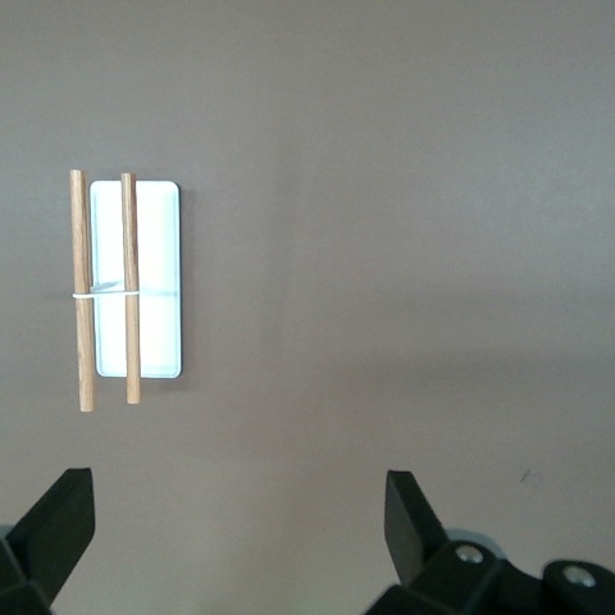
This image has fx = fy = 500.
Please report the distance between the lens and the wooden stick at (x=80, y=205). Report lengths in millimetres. It's 473 mm away.
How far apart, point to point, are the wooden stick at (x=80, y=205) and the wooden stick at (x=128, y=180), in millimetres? Approximately 54 mm.
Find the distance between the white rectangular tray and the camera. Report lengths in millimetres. Maybe 594 mm.
